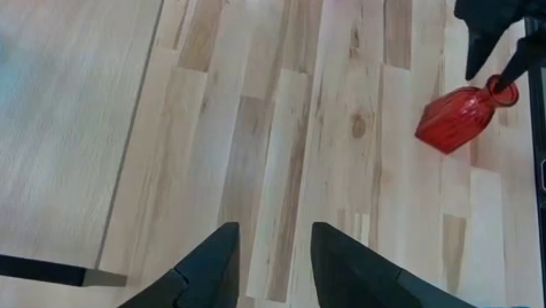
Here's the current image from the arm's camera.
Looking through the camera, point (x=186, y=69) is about 0.452 m away.
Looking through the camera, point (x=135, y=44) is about 0.287 m away.
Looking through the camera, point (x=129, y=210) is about 0.385 m away.
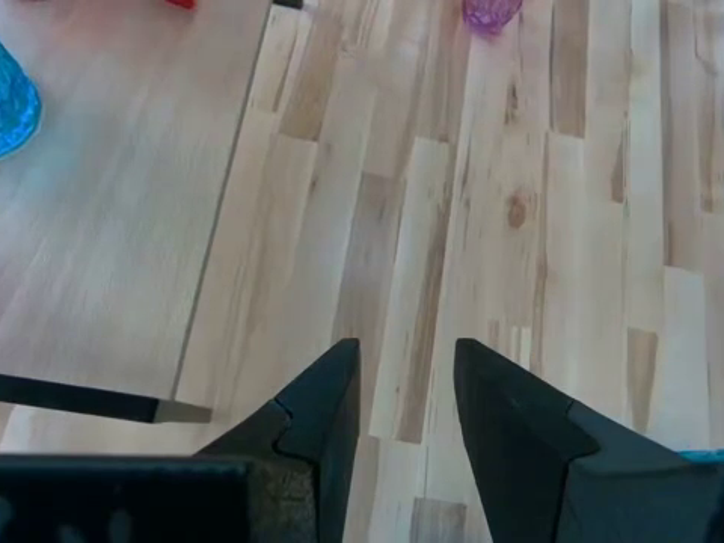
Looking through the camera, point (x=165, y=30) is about 0.299 m away.
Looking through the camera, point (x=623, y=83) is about 0.530 m away.
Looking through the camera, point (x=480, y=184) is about 0.469 m away.
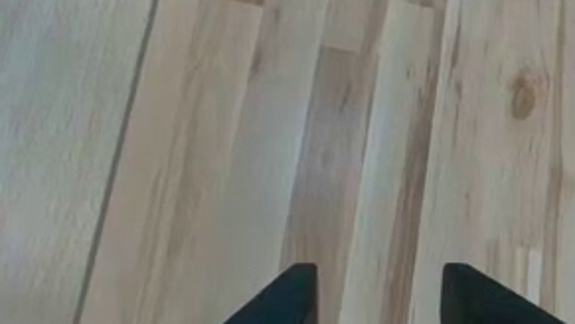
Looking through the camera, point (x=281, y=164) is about 0.428 m away.
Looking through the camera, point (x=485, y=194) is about 0.435 m away.
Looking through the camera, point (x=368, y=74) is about 0.454 m away.
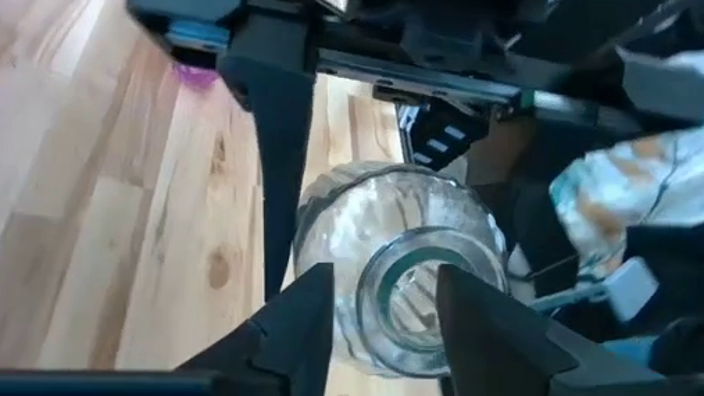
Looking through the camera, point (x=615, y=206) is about 1.953 m away.
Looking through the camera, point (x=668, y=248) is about 1.209 m away.
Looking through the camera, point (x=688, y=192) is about 1.758 m away.
